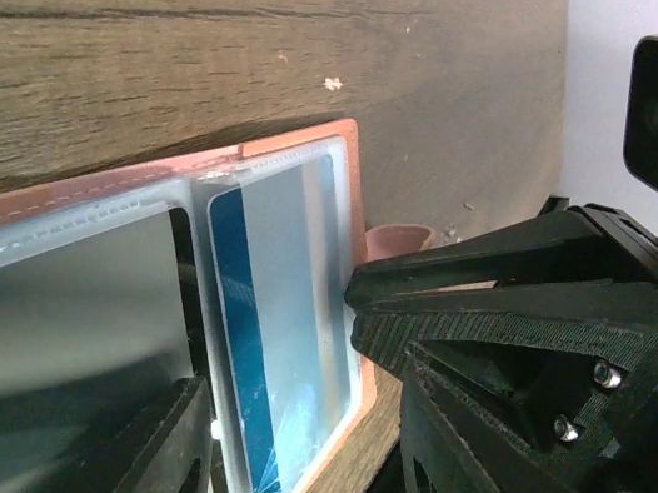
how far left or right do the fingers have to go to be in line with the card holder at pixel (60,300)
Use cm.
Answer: Laterally, the card holder at pixel (60,300) lies away from the gripper tips by 3.8 centimeters left.
